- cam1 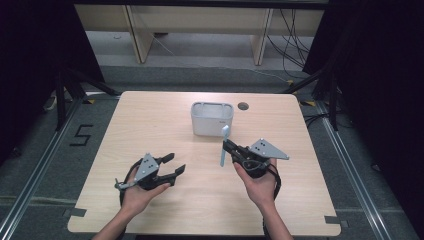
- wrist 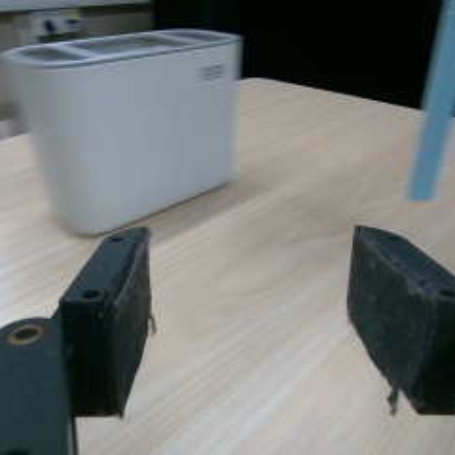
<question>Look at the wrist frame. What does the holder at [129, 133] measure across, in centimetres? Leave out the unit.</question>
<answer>13.9</answer>
